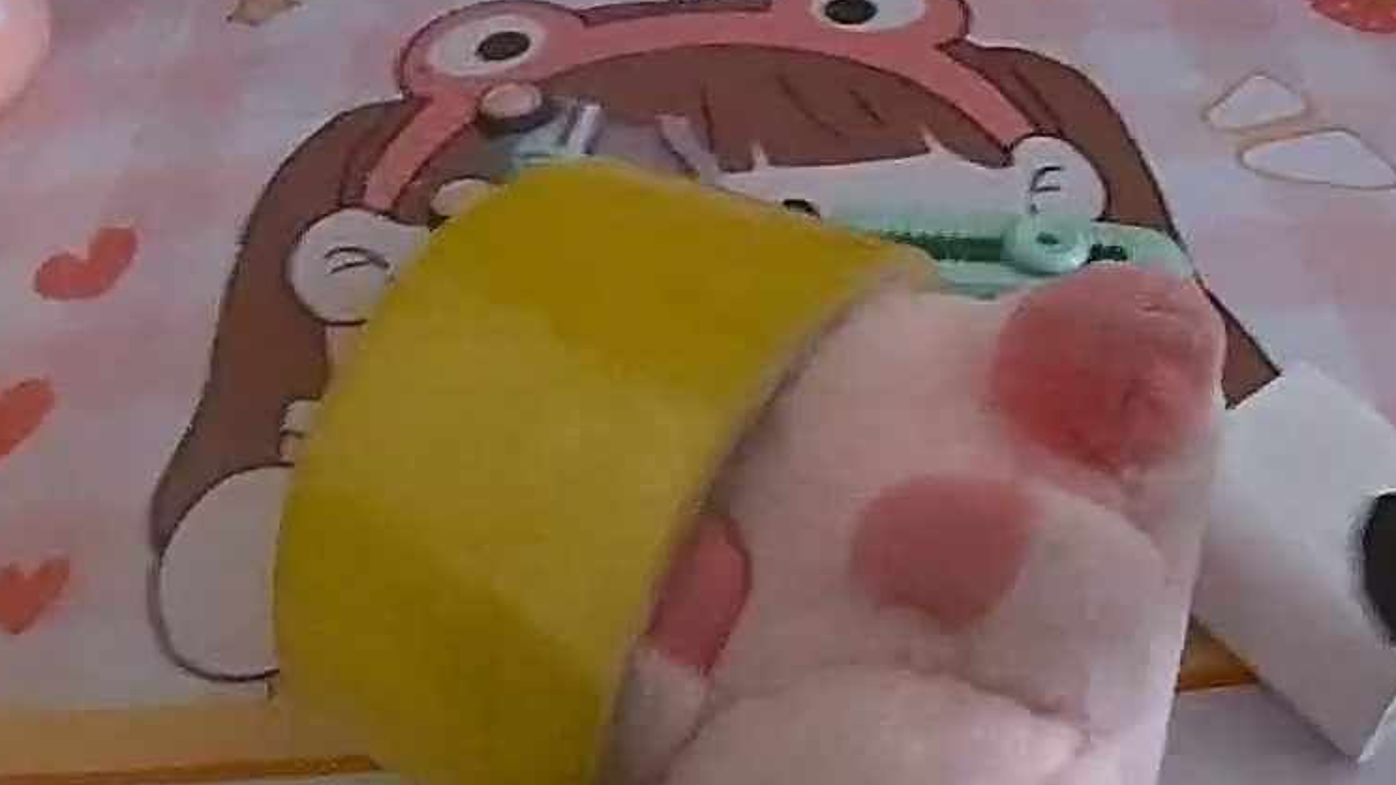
Q1. Suppose a calibration error shifted a marker from the pink plush paw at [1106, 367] to the yellow tape roll. In which direction is the shift, right or left?
A1. Left

Q2. If the pink plush paw and the yellow tape roll traded places, would the pink plush paw end up to the left or right of the yellow tape roll?
A2. Left

